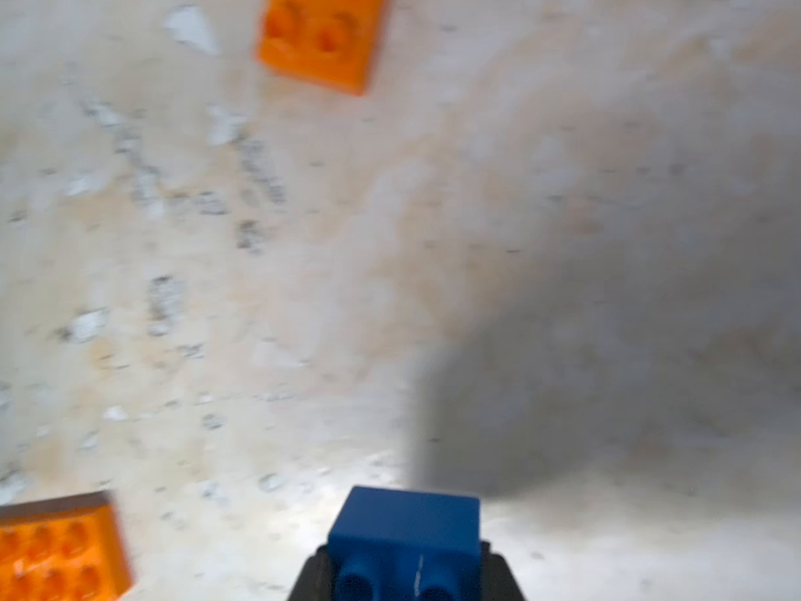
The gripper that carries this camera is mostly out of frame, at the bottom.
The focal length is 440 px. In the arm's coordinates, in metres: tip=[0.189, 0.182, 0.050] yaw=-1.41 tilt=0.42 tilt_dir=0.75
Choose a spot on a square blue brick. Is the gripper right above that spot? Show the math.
Square blue brick: pixel (405, 547)
Spot straight below the gripper: (393, 581)
Gap right in the image ≈ 0.005 m
Gap up in the image ≈ 0.013 m
Image right, in the arm's axes = (cos(yaw), sin(yaw)) = (cos(-1.41), sin(-1.41)) = (0.160, -0.987)
Image up, in the arm's axes = (-sin(yaw), cos(yaw)) = (0.987, 0.160)
Move = gap right · image right + gap up · image up = 0.005 · (0.160, -0.987) + 0.013 · (0.987, 0.160) = (0.014, -0.003) m
Goal = tip + move = (0.189, 0.182) + (0.014, -0.003) = (0.203, 0.179) m
Length of the move = √(0.014² + (-0.003)²) = 0.014 m
Lined up (within 0.02 m)? 0.014 < 0.02, so yes
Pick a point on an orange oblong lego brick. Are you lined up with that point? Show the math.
Orange oblong lego brick: pixel (42, 558)
Spot straight below the gripper: (393, 581)
Gap right in the image ≈ -0.137 m
Gap up in the image ≈ -0.035 m (as if seen from straight overhead; perspective puts the point's pixel above the landing spot)
Image right, in the arm's axes = (cos(yaw), sin(yaw)) = (cos(-1.41), sin(-1.41)) = (0.160, -0.987)
Image up, in the arm's axes = (-sin(yaw), cos(yaw)) = (0.987, 0.160)
Move = gap right · image right + gap up · image up = -0.137 · (0.160, -0.987) + (-0.035) · (0.987, 0.160) = (-0.056, 0.130) m
Goal = tip + move = (0.189, 0.182) + (-0.056, 0.130) = (0.133, 0.312) m
Length of the move = √((-0.056)² + 0.130²) = 0.142 m
Lined up (within 0.02 m)? 0.142 ≥ 0.02, so no
